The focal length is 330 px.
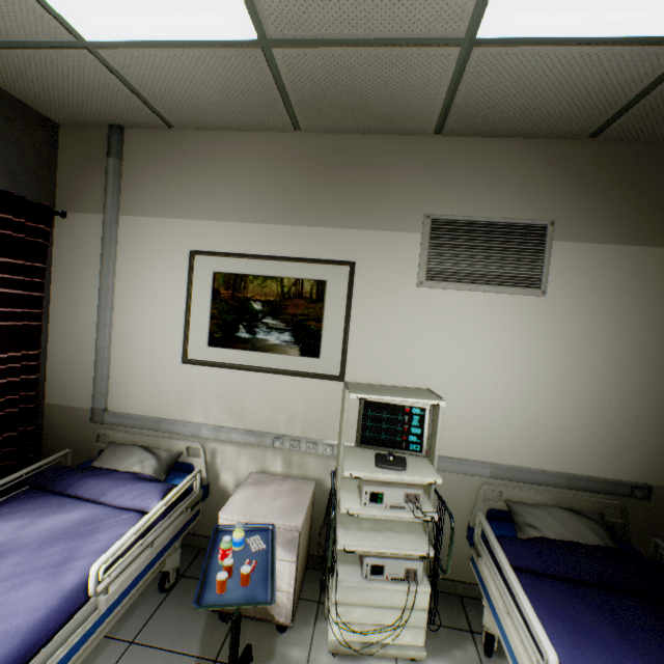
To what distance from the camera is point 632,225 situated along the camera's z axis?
223 cm

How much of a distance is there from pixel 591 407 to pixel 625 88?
1905 mm

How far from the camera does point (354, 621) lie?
1898 mm

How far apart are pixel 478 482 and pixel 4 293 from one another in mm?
3578

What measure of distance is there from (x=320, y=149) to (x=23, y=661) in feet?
9.99

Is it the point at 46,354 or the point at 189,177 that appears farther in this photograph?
the point at 46,354

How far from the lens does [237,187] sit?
2553 mm

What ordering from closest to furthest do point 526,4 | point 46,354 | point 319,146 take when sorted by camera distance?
point 526,4, point 319,146, point 46,354

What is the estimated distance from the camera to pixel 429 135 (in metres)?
2.36

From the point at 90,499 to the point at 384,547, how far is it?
1.85 m

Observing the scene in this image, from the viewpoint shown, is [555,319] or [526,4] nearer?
[526,4]

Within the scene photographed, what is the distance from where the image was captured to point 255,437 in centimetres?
255

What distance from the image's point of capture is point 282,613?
78.7 inches

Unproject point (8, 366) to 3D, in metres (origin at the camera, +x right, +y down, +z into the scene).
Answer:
(-2.31, 0.25, 2.37)

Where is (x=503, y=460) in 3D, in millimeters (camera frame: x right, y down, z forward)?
(1230, 918, 2379)

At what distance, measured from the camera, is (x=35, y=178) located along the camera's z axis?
2.57m

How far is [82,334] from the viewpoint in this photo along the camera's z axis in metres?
2.75

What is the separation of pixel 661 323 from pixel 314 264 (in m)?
2.40

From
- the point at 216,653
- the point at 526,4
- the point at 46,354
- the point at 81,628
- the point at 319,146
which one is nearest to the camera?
the point at 526,4

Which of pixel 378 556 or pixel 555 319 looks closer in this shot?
pixel 378 556

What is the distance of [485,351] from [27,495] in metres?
3.14

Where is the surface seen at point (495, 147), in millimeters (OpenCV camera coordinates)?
(1141, -1286, 2318)

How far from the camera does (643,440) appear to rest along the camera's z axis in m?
2.26
